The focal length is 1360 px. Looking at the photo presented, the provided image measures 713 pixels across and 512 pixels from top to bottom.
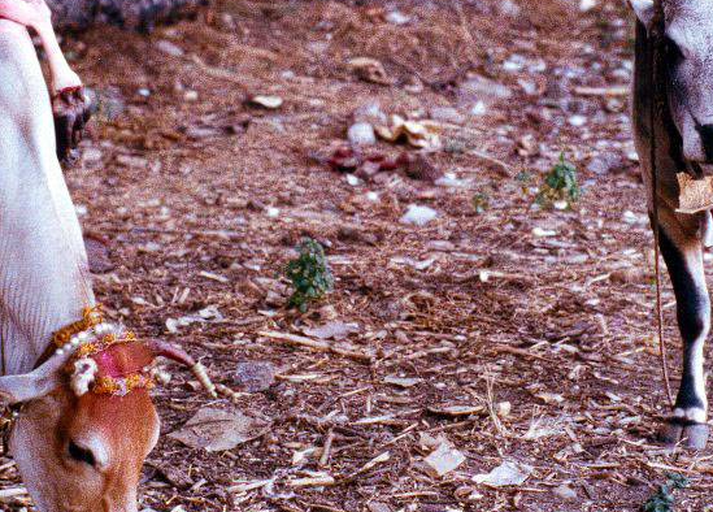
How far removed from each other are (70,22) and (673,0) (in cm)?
476

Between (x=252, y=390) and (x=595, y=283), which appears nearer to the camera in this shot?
(x=252, y=390)

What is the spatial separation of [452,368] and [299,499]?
3.52 ft

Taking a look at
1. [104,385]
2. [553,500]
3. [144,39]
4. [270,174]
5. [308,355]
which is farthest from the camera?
[144,39]

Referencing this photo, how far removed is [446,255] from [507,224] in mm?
507

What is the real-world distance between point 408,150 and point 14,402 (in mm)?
4160

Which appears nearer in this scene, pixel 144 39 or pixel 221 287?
pixel 221 287

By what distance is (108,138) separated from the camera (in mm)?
7239

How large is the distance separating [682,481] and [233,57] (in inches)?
181

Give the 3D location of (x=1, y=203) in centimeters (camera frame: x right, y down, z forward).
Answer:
(-95, -14, 362)

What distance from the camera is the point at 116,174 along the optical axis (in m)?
6.89

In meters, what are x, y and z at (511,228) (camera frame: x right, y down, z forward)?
(0.74, -0.13, 6.51)

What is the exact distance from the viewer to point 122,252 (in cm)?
606

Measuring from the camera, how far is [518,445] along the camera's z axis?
4708 millimetres

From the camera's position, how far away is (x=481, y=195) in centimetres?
677

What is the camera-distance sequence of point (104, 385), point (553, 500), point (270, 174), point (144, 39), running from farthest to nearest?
point (144, 39) > point (270, 174) > point (553, 500) > point (104, 385)

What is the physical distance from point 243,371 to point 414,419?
2.28ft

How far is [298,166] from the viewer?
23.3 feet

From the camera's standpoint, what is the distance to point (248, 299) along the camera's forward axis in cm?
568

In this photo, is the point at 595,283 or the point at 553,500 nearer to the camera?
the point at 553,500

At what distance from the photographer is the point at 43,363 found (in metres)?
3.54

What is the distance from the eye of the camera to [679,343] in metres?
5.38

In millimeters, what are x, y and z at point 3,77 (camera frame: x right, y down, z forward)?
(-957, -483, 3646)
